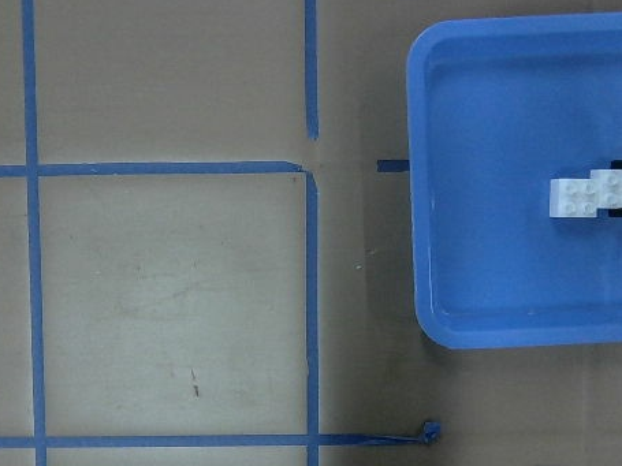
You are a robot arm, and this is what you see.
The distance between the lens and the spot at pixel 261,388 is 551 millimetres.
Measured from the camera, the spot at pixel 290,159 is 545 millimetres away.
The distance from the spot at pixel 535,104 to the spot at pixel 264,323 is 297 millimetres.
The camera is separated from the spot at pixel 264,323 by 550 millimetres.
